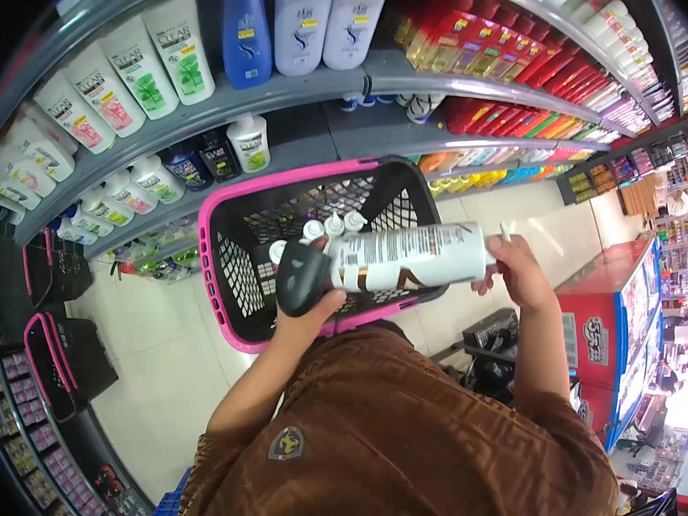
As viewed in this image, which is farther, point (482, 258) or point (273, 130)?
point (273, 130)

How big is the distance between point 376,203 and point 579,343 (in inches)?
75.68

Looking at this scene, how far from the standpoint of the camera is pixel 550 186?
1.800 metres

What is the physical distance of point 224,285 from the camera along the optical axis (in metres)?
0.578

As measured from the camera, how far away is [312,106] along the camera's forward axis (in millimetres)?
701

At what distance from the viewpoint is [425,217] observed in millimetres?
673

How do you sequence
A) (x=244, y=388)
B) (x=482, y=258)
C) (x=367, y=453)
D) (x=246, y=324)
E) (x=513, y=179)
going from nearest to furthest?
(x=367, y=453)
(x=482, y=258)
(x=244, y=388)
(x=246, y=324)
(x=513, y=179)

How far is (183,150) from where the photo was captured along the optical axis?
461 mm

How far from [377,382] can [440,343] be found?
144.0 cm

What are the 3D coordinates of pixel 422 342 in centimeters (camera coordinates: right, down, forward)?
(48.1, 51.9, 152.5)

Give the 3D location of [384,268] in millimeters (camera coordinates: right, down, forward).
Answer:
(46, 12, 303)

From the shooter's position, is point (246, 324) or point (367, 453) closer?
point (367, 453)

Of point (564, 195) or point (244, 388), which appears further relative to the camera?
point (564, 195)

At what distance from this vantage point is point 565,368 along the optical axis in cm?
26.8

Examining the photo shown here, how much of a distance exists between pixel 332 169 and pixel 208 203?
293mm

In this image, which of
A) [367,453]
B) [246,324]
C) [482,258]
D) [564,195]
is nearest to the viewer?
[367,453]

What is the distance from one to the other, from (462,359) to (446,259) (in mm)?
1378

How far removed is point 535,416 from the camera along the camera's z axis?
239 mm

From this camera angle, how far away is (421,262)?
0.953 ft

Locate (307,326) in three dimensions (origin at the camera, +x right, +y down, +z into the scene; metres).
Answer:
(-0.047, 0.086, 0.328)

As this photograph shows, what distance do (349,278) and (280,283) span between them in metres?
0.084

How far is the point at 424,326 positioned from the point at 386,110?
1.242m

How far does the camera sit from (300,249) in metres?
0.306
